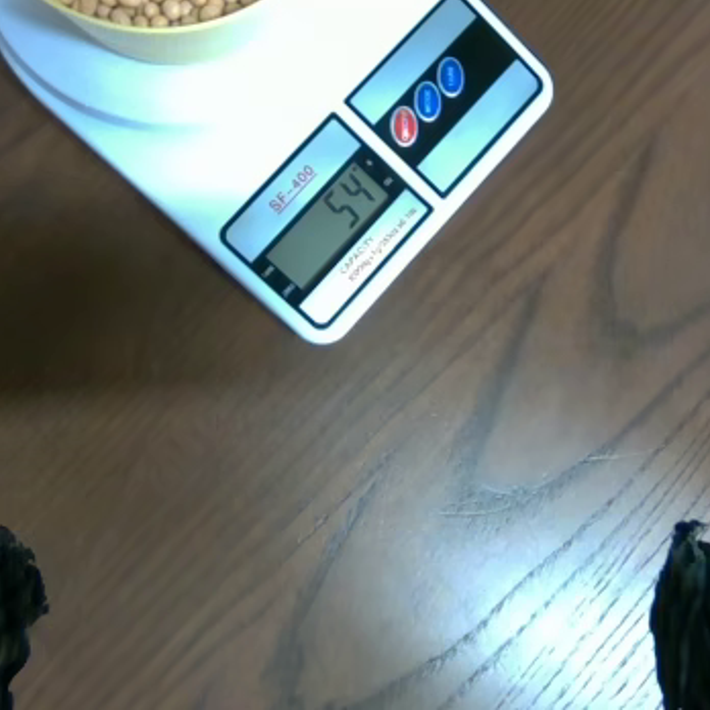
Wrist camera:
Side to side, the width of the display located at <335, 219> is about 2.0 centimeters.
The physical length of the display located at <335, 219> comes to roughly 5.2 centimeters.
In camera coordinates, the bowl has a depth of 21.5 centimeters.
